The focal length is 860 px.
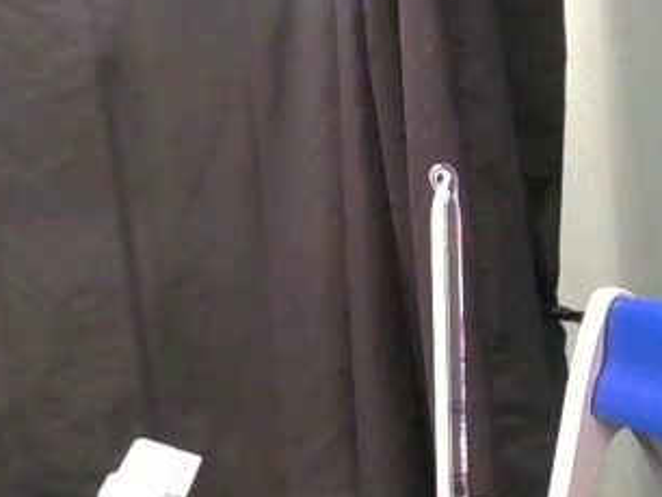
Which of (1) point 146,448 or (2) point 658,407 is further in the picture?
(2) point 658,407

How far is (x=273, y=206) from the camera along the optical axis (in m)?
1.171

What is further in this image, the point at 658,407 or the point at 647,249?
the point at 647,249

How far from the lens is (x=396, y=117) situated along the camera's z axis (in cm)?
96.7

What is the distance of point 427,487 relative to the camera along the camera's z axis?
3.362 feet

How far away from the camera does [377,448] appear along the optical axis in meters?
1.029

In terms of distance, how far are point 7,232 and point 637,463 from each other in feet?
2.989

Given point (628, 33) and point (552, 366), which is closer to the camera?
point (552, 366)

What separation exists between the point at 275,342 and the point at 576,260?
0.506m

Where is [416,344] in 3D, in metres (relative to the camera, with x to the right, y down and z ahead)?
(0.103, 0.114, 1.010)

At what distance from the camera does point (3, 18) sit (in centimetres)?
118.4

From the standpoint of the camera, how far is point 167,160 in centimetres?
117.8

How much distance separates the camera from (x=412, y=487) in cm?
102.3

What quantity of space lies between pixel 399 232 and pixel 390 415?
0.220 m

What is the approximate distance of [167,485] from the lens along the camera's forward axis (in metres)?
0.277

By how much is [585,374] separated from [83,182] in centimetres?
86.1

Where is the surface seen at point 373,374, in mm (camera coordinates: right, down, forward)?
(52, 151, 1022)

